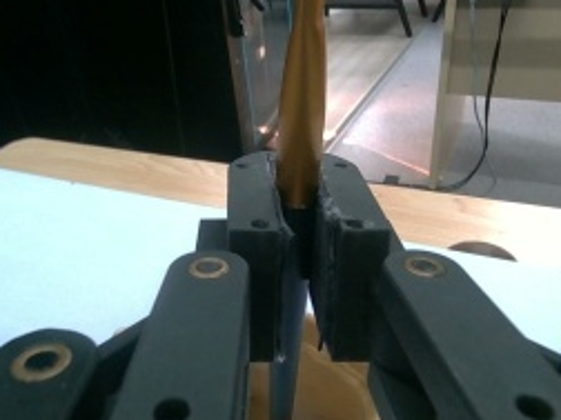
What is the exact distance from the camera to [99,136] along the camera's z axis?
1571 millimetres

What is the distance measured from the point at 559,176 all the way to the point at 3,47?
1732 mm

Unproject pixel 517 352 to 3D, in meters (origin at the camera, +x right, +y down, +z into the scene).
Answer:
(0.028, 0.017, 0.059)

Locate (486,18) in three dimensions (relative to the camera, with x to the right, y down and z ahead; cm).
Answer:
(52.8, -49.2, 126.2)

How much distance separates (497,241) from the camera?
0.36m

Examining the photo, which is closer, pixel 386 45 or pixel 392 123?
pixel 392 123

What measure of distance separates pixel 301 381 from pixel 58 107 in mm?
1455

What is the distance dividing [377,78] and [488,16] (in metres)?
1.26

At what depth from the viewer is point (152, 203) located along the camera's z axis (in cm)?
40.1

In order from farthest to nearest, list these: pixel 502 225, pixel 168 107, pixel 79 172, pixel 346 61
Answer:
pixel 346 61 → pixel 168 107 → pixel 79 172 → pixel 502 225

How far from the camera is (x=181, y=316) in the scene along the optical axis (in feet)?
0.21

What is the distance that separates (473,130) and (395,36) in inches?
53.99

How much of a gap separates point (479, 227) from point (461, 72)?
1129 mm

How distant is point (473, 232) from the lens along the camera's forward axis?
367 millimetres

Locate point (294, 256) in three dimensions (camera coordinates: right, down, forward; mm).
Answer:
(3, 10, 100)

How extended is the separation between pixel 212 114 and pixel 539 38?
90.9cm

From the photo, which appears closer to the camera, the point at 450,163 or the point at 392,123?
the point at 450,163

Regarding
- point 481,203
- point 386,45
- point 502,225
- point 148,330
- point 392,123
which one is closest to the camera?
point 148,330

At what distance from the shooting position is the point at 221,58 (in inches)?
55.94

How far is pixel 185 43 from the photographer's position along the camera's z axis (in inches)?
52.54

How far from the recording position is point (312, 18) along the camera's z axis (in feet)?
0.28

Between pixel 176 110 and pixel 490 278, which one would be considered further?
pixel 176 110

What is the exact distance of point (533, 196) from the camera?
154.8cm
